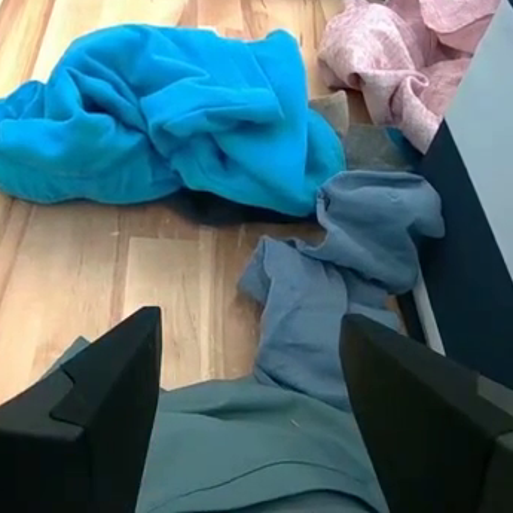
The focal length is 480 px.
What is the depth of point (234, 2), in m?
0.478
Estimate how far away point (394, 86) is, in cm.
33.3
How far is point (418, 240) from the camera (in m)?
0.259
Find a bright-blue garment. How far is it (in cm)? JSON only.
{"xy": [155, 112], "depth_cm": 26.3}
